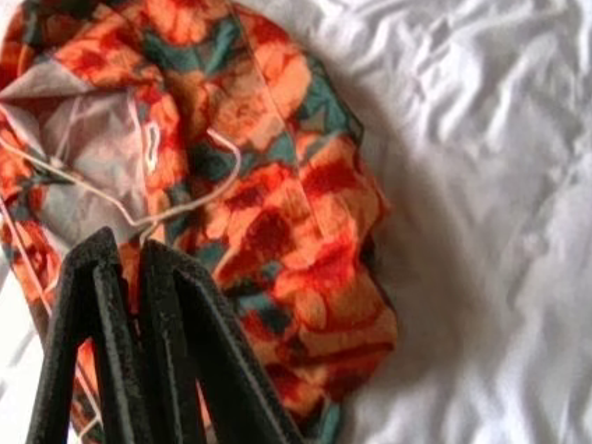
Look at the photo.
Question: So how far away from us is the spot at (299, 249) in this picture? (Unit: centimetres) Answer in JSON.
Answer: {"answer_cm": 70}

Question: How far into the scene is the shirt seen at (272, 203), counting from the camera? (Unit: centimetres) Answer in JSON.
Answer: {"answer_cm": 72}

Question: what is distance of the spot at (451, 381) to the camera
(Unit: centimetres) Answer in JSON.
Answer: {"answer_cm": 70}

